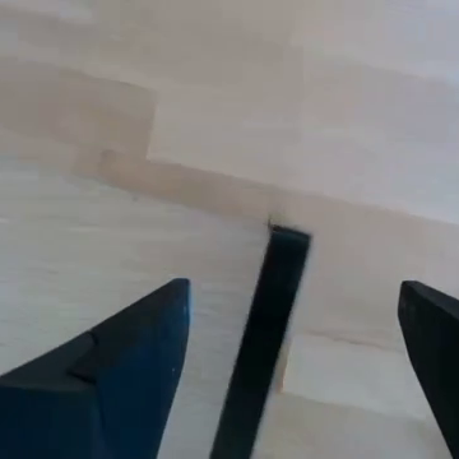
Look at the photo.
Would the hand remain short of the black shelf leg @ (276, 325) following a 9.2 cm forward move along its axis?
yes

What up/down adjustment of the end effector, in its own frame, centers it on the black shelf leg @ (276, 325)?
down 11.1 cm

